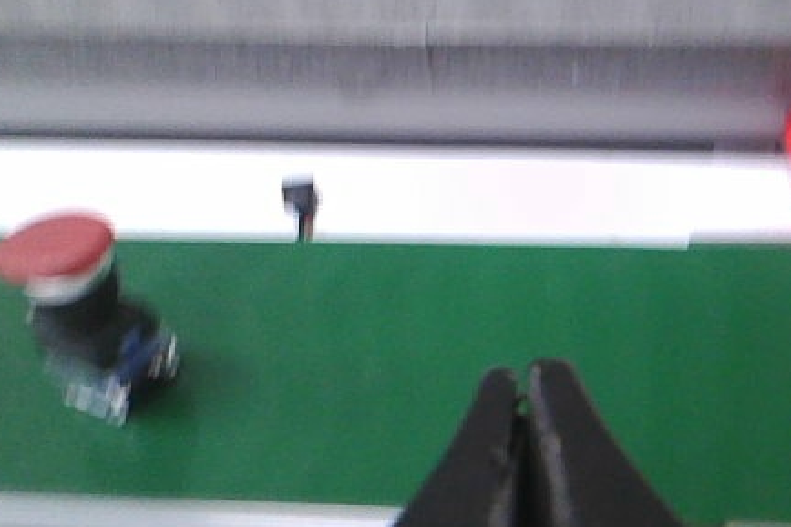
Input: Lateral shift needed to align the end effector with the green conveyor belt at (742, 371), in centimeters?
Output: My estimate is 8.0 centimeters to the right.
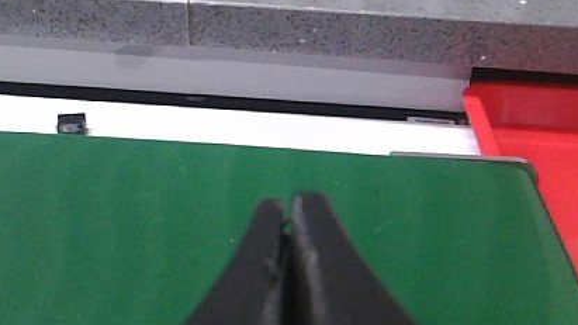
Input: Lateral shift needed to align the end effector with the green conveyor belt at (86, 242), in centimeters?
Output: My estimate is 9.3 centimeters to the left.
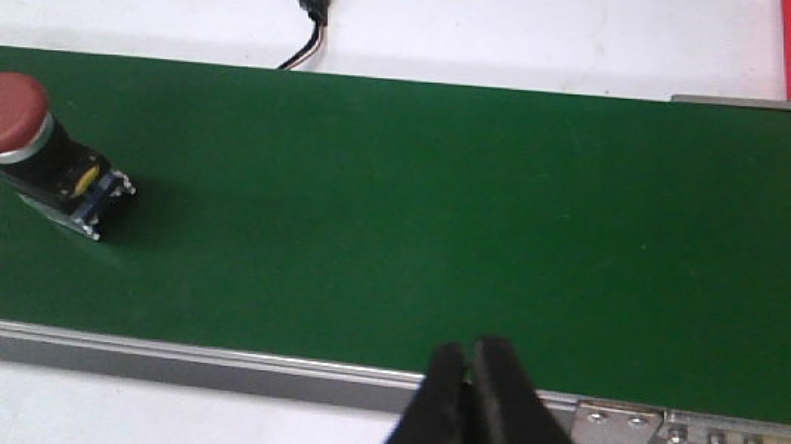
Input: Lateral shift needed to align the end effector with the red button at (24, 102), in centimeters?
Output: My estimate is 17.5 centimeters to the left.
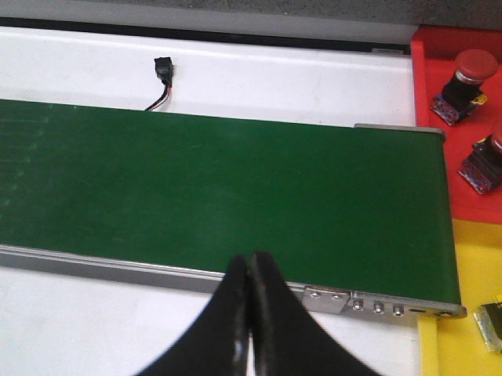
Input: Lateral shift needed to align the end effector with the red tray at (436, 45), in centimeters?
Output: My estimate is 21.4 centimeters to the right.
